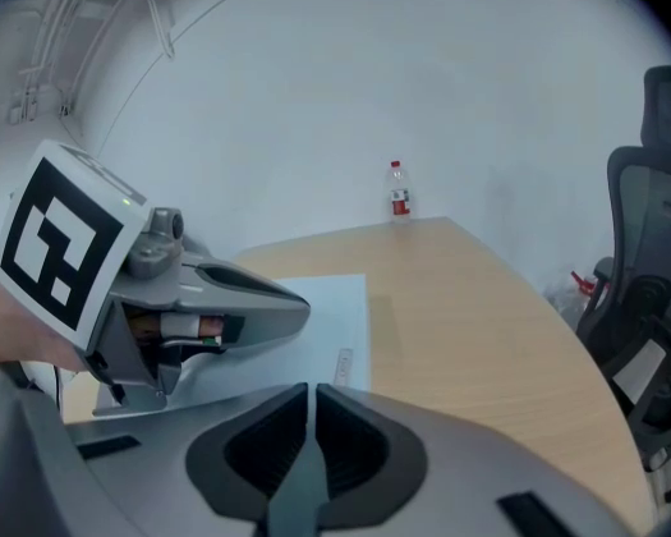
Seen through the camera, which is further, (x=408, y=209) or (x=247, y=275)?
(x=408, y=209)

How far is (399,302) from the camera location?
0.306 m

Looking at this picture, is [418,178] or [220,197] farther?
[220,197]

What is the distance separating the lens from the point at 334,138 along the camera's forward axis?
0.687 meters

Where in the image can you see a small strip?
(345, 367)

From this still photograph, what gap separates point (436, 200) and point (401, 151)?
227 mm

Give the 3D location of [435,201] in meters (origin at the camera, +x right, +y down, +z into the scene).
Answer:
(0.394, -0.268, 0.716)

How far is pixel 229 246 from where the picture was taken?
1.003 meters

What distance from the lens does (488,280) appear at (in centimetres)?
30.5

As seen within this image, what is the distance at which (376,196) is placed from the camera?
29.91 inches

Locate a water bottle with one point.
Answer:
(398, 192)

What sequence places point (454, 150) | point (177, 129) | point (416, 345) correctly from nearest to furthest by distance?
1. point (416, 345)
2. point (454, 150)
3. point (177, 129)

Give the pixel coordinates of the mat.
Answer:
[336,306]

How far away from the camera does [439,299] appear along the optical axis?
289 millimetres

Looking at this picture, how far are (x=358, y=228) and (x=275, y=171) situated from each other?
439 mm

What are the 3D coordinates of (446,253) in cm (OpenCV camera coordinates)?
(26.4, -3.8, 43.3)

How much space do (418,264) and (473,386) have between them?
11.52 inches

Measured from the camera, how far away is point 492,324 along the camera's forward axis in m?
0.217

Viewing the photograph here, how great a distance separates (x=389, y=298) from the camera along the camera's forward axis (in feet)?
1.053

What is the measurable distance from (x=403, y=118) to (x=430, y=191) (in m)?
0.289
